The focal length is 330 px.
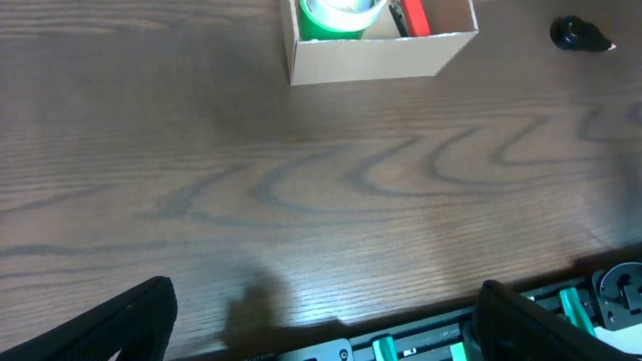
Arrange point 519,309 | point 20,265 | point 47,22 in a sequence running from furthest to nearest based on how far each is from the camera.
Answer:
point 47,22 > point 20,265 > point 519,309

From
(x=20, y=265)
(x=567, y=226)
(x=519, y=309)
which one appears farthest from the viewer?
(x=567, y=226)

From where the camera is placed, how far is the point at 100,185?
34.8cm

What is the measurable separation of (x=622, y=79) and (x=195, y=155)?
1.972ft

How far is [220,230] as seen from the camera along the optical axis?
0.358 meters

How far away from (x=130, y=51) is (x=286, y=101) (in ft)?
0.620

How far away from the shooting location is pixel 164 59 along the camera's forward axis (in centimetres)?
38.0

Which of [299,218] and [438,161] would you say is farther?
[438,161]

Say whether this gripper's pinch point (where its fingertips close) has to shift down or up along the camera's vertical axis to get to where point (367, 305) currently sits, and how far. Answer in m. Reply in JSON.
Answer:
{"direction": "down", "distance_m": 0.107}

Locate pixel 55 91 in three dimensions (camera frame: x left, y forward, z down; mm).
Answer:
(298, 357, -99)

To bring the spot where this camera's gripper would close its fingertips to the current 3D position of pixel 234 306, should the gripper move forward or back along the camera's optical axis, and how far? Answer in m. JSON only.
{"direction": "forward", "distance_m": 0.252}

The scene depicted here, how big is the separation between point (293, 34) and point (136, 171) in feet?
0.734

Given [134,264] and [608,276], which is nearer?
[134,264]

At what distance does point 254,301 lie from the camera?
0.351 metres

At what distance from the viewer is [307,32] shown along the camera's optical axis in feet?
1.193

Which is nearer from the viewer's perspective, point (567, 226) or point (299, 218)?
point (299, 218)

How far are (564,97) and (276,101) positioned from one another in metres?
0.398

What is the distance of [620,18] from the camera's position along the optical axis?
48.7 cm

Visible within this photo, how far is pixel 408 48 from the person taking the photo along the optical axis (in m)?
0.340

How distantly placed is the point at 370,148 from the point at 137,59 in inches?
11.52

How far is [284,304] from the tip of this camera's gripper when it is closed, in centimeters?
28.2

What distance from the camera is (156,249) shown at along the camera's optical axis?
1.134ft

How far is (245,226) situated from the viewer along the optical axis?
0.363m

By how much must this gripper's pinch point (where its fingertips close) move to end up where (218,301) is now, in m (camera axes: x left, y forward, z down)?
(0.112, 0.250, 0.095)

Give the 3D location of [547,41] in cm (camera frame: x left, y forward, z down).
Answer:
(-32.0, 46.3, -20.0)

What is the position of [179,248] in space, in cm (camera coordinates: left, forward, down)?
(15.6, 34.9, 7.2)

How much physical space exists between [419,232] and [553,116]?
0.256m
